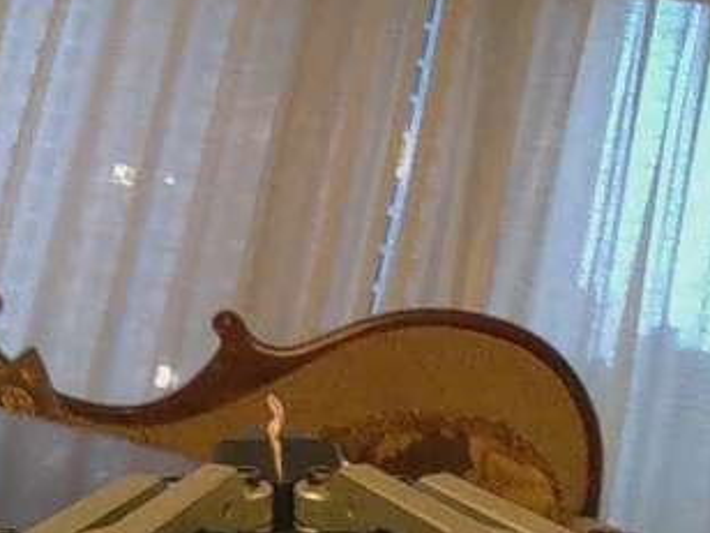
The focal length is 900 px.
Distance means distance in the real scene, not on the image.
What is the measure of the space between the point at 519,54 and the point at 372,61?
0.416 m

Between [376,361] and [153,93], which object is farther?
[153,93]

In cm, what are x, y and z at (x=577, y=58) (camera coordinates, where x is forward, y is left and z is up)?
(263.1, -61.9, 58.6)

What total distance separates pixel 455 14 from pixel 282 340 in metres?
1.058

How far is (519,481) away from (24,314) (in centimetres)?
154.3

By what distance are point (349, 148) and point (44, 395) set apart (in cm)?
124.5

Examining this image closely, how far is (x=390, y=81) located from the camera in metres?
2.600

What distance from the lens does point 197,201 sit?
255.6 centimetres

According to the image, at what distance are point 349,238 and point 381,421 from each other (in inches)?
38.44

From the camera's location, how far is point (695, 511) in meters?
2.474

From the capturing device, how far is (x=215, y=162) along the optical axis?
2567 mm

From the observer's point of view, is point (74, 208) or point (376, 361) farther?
point (74, 208)

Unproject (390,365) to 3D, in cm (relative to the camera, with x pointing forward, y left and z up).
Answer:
(185.0, -6.8, -20.0)

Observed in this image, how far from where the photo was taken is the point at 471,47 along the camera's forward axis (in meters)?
2.630

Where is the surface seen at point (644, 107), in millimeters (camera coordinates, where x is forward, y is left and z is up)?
(2607, -790, 441)

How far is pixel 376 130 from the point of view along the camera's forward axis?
258.6 centimetres

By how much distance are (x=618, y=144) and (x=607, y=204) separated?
172 mm

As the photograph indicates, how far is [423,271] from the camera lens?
8.393 feet

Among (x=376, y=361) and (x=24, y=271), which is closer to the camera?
(x=376, y=361)

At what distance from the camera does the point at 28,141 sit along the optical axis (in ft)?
8.428

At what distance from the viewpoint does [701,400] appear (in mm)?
2511
